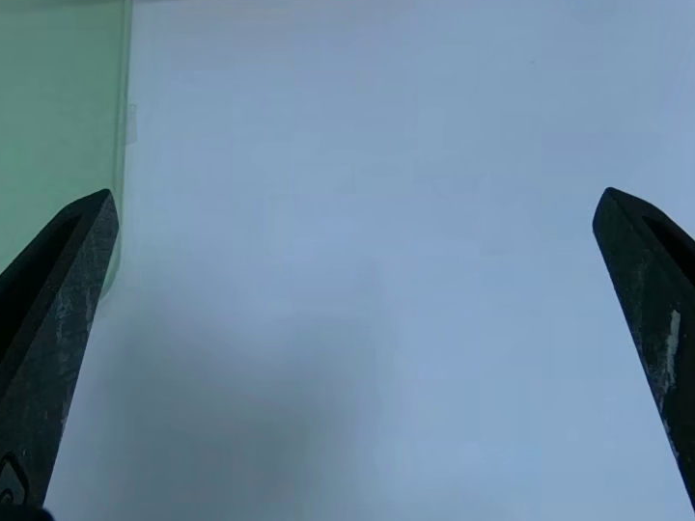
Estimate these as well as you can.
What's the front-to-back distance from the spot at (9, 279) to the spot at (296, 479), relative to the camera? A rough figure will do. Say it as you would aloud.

twenty centimetres

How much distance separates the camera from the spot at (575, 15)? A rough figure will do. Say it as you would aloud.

forty centimetres

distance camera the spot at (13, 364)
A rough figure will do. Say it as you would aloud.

seven centimetres

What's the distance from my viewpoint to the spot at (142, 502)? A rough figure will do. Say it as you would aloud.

twenty-eight centimetres

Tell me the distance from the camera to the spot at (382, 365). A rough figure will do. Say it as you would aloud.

thirty-one centimetres

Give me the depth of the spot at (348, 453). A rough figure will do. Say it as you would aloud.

twenty-nine centimetres

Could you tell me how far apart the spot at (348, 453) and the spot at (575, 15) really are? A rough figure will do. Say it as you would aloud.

thirty centimetres

